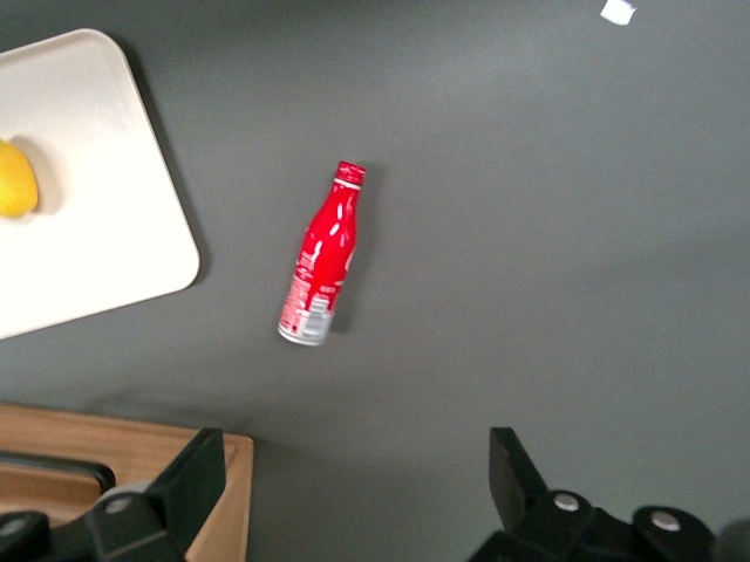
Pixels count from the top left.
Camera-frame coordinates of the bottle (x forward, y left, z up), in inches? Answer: (17.1, 1.9, 1.6)
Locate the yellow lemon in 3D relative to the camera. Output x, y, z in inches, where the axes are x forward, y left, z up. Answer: (17.3, 14.0, 3.4)
